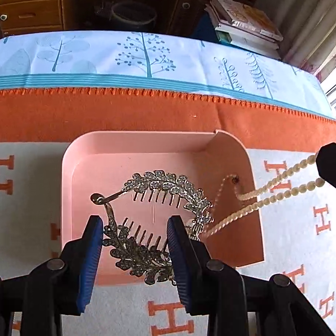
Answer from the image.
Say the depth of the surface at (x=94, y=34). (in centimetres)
28.5 cm

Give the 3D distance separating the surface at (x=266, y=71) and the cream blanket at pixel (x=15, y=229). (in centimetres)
44.7 cm

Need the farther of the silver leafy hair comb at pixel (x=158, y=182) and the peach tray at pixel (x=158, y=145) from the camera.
the peach tray

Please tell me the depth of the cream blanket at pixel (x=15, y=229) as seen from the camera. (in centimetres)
17.6 cm

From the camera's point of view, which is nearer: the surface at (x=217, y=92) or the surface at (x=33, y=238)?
the surface at (x=33, y=238)

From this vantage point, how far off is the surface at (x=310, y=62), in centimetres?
57.5 cm

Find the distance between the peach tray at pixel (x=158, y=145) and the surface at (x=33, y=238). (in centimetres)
15.5 cm

